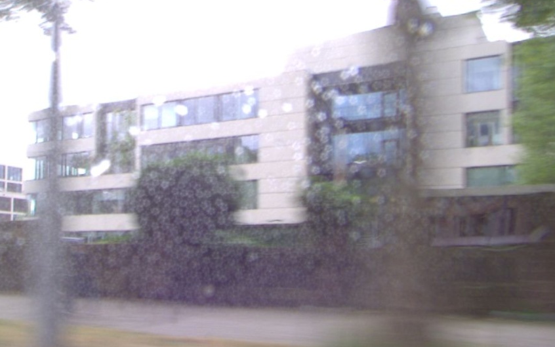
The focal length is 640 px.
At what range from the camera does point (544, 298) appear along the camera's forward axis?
13.8 m

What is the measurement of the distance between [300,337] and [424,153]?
5.19 m

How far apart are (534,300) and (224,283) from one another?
723cm

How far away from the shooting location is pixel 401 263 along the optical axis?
6.39 metres

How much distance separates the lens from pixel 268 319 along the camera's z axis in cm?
1351

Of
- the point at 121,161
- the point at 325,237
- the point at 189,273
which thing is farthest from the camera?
the point at 121,161

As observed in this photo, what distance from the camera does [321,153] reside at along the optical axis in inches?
2232

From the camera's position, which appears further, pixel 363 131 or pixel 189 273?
pixel 363 131

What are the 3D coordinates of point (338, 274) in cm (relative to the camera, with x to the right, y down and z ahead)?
(140, 233, 1561)

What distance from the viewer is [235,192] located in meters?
17.9

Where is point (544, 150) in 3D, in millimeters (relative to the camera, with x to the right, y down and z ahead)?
(9793, -753, 25822)

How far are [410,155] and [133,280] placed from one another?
13.2m

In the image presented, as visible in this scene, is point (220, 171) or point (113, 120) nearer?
point (220, 171)

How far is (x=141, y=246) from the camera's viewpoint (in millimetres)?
18141

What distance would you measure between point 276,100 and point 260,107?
5.13 feet

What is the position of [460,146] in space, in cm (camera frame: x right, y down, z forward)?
(1286, -176, 4875)

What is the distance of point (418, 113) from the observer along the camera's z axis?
6.55 m

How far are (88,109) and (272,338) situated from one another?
5699 centimetres

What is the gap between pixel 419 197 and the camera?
646 cm

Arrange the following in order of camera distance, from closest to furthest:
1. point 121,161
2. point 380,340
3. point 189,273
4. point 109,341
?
point 380,340 → point 109,341 → point 189,273 → point 121,161

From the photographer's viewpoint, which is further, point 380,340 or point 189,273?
point 189,273

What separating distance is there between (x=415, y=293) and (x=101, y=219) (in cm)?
5829

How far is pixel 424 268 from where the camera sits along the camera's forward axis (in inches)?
251
